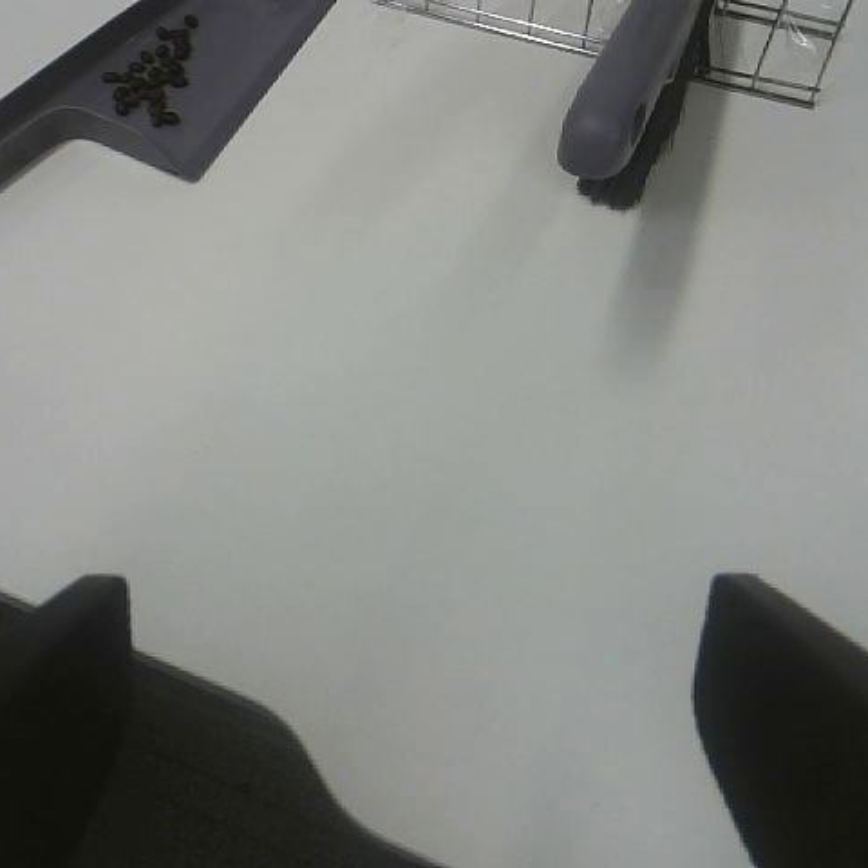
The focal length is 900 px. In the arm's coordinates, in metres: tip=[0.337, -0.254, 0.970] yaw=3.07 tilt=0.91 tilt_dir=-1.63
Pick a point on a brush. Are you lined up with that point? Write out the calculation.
Brush: at (635, 93)
Where the gripper would land if lowered straight down: (406, 838)
Offset right in the picture: about 0.089 m
Offset up in the picture: about 0.252 m
Picture right, in the arm's axes = (cos(yaw), sin(yaw)) = (cos(3.07), sin(3.07)) = (-0.997, 0.072)
Picture up, in the arm's axes = (-sin(yaw), cos(yaw)) = (-0.072, -0.997)
Move = offset right * picture right + offset up * picture up = 0.089 * (-0.997, 0.072) + 0.252 * (-0.072, -0.997) = (-0.107, -0.245) m
Goal = tip + move = (0.337, -0.254) + (-0.107, -0.245) = (0.230, -0.499) m
Distance to move = sqrt((-0.107)^2 + (-0.245)^2) = 0.267 m
Lined up (within 0.02 m)? 0.267 >= 0.02, so no
